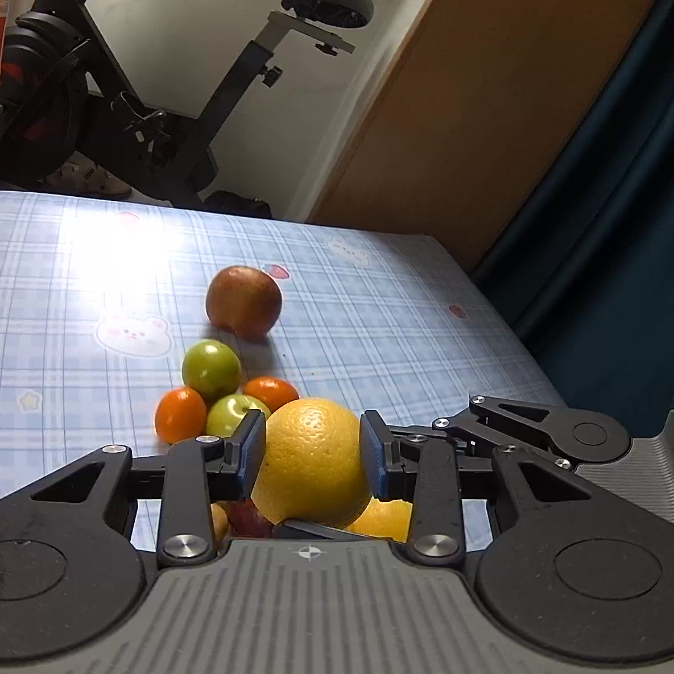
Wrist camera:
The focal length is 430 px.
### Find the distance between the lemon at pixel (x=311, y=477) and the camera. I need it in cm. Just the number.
13.8

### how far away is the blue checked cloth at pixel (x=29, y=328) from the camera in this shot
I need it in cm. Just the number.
28.8

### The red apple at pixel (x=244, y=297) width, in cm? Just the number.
6.5

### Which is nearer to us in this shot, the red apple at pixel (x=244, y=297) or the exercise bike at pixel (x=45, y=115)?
red apple

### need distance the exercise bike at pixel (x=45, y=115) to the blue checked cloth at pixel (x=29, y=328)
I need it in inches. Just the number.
36.6

